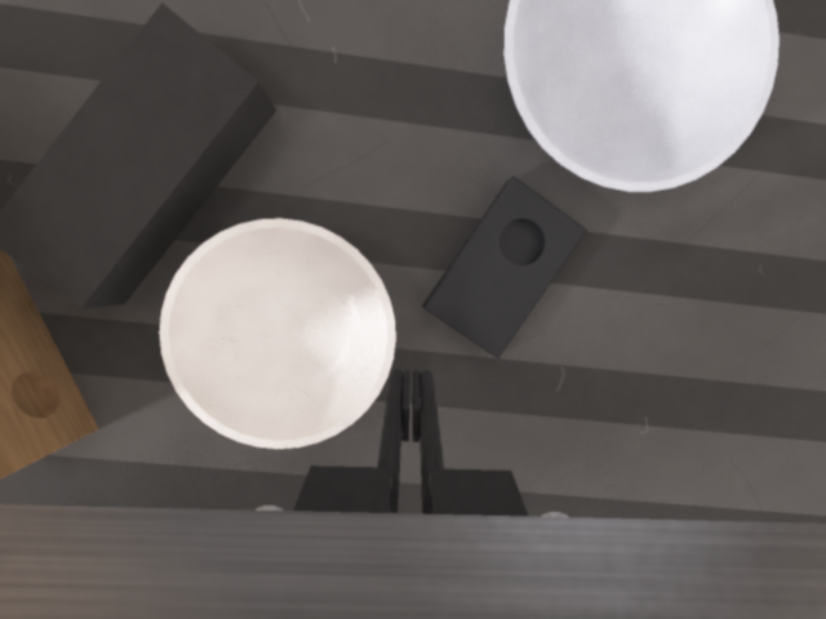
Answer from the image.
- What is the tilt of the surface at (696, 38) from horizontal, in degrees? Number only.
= 42
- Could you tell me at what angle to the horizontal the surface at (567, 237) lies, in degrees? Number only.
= 0
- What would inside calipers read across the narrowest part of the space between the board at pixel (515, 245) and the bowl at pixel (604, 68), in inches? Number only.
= 0.5
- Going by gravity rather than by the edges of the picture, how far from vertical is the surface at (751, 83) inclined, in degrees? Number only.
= 25
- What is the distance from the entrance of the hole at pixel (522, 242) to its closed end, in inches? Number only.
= 0.2
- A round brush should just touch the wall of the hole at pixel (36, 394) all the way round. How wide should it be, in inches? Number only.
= 0.7
